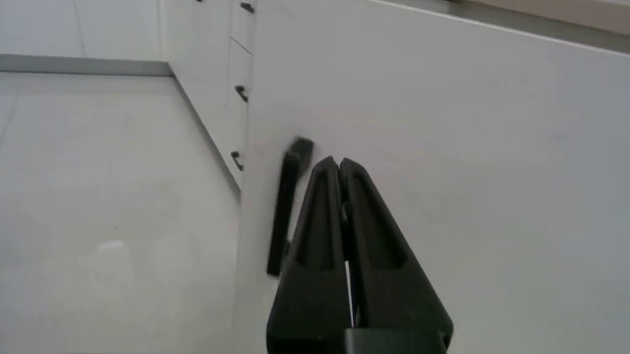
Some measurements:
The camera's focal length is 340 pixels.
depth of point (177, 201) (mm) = 1101
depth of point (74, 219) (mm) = 954
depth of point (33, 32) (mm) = 1450
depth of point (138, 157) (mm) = 1254
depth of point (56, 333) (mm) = 699
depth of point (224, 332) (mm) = 772
